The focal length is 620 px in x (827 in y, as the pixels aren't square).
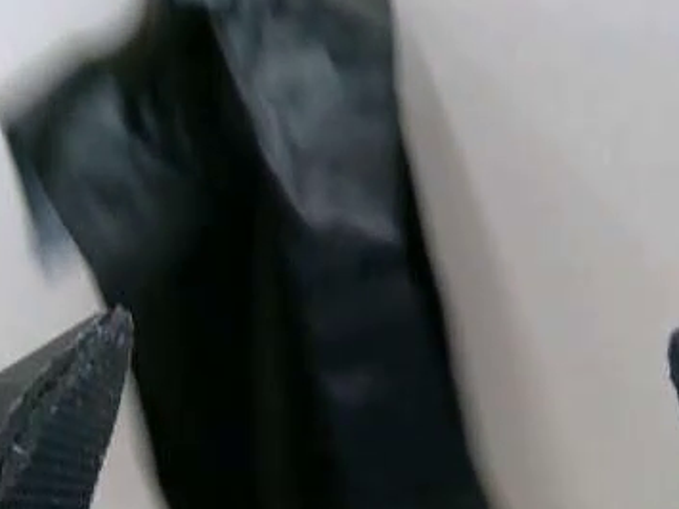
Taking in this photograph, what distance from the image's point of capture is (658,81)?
0.447 m

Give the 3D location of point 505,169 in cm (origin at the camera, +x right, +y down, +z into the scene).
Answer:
(12.6, -4.8, 48.2)

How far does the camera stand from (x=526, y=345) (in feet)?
1.627

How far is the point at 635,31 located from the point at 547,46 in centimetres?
5.8

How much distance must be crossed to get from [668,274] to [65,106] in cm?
44.6

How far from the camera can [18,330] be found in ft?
1.922

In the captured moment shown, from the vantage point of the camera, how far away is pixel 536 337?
0.494m

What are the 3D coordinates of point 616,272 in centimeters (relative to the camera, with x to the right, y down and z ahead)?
(20.8, 1.1, 47.2)

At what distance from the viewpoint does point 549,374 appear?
495 millimetres

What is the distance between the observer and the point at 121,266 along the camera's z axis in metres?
0.452

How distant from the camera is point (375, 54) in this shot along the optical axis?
14.98 inches

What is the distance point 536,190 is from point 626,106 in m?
0.074

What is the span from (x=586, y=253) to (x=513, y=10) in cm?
14.6

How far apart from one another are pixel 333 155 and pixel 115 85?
0.174 metres

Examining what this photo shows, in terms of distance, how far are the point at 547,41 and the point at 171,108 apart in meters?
0.274

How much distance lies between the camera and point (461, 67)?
1.578ft

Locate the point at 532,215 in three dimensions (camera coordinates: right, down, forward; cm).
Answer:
(14.7, -2.2, 48.2)

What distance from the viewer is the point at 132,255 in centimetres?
45.3
